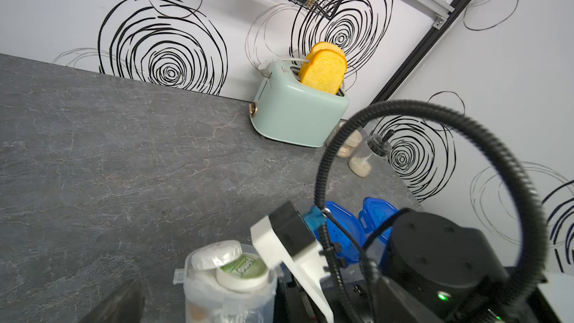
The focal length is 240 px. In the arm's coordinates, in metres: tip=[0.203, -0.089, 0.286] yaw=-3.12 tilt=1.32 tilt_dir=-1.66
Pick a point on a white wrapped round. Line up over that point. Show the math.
White wrapped round: at (214, 257)
Spot straight below the gripper: below the image
Gap right in the image ≈ 0.004 m
Gap up in the image ≈ 0.053 m
Image right, in the arm's axes = (cos(yaw), sin(yaw)) = (cos(-3.12), sin(-3.12)) = (-1.000, -0.022)
Image up, in the arm's axes = (-sin(yaw), cos(yaw)) = (0.022, -1.000)
Move = gap right × image right + gap up × image up = 0.004 × (-1.000, -0.022) + 0.053 × (0.022, -1.000) = (-0.003, -0.053) m
Goal = tip + move = (0.203, -0.089) + (-0.003, -0.053) = (0.200, -0.142) m
Distance to move = √((-0.003)² + (-0.053)²) = 0.053 m
Already lined up (within 0.02 m)? 0.053 ≥ 0.02, so no
